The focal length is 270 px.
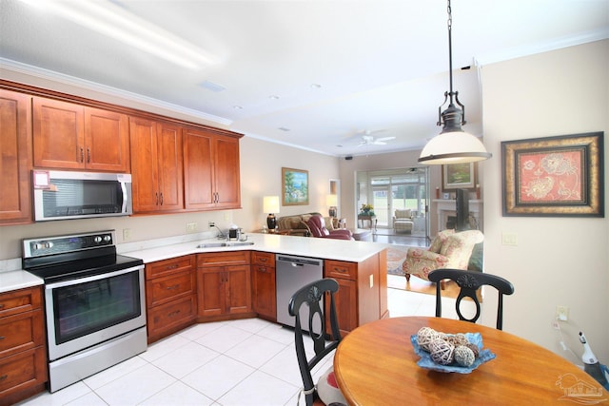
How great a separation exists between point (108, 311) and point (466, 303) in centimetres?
421

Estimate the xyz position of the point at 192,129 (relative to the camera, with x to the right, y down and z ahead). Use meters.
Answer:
(-1.40, -0.91, 3.36)

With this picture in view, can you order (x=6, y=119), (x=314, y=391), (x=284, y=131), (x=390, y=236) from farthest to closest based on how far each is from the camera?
(x=390, y=236), (x=284, y=131), (x=6, y=119), (x=314, y=391)

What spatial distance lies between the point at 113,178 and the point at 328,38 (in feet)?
7.72

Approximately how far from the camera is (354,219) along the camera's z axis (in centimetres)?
897

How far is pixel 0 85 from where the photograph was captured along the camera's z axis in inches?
79.4

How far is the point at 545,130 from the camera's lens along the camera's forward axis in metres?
2.30

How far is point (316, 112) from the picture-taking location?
4.25 metres

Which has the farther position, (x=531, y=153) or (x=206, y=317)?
(x=206, y=317)

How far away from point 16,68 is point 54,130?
0.73 m

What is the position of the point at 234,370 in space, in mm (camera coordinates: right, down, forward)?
(-602, 1441, 2314)

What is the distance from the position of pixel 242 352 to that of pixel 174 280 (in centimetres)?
105

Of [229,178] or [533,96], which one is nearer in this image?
[533,96]

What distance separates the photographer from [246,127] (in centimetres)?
511

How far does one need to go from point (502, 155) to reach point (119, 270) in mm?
3609

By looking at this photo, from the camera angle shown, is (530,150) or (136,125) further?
(136,125)

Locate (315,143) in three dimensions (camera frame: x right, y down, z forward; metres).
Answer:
(0.28, -1.51, 6.78)

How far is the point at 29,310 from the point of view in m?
1.98

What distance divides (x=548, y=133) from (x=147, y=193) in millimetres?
3872

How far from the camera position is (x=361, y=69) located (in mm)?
2707

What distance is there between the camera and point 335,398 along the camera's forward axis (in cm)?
138

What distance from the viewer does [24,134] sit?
84.2 inches

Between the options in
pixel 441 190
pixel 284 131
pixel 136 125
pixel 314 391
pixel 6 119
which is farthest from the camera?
pixel 441 190
